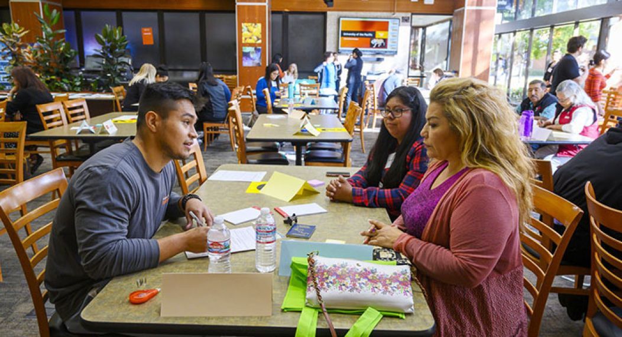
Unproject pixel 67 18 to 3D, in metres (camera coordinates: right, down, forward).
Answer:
(-6.23, -3.83, 10.94)

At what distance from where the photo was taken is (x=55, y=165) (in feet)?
13.0

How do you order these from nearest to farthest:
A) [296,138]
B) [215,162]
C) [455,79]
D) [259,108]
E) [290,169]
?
1. [455,79]
2. [290,169]
3. [296,138]
4. [215,162]
5. [259,108]

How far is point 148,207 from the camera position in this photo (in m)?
1.52

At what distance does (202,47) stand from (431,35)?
6766 millimetres

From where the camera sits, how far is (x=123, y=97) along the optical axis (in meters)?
6.92

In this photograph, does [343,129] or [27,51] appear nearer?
[343,129]

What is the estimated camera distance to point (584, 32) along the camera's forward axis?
7898 mm

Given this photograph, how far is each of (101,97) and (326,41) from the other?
6103mm

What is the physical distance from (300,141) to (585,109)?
8.99ft

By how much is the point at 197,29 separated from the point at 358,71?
4430 mm

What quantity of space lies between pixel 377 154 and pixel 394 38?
955 centimetres

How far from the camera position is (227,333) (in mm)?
1088

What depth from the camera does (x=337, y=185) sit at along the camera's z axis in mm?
2000

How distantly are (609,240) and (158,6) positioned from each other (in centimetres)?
1141

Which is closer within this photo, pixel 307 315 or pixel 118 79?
pixel 307 315

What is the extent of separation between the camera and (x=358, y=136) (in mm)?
7848

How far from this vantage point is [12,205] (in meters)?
1.52

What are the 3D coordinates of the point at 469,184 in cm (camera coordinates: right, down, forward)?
(47, 5, 127)

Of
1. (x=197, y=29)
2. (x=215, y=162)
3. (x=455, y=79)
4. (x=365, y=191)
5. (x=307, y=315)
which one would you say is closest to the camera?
(x=307, y=315)

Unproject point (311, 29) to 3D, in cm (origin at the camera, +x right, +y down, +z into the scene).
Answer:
(2, -361, 1114)

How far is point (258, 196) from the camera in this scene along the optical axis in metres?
2.10

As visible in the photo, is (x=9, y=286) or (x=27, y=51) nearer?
(x=9, y=286)
